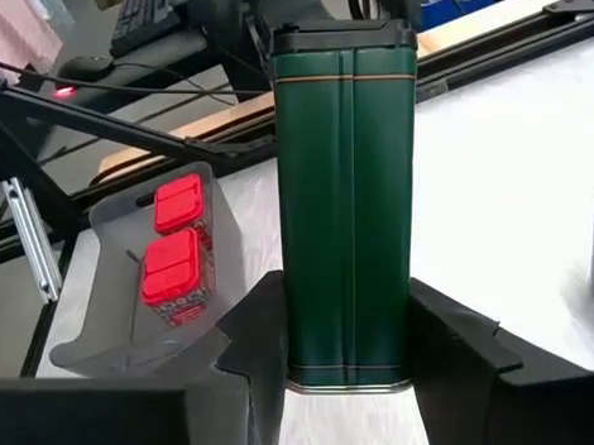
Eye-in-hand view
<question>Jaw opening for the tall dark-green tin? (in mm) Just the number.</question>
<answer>29</answer>
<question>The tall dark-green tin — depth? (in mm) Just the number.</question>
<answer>90</answer>
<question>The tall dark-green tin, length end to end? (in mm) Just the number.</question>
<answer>84</answer>
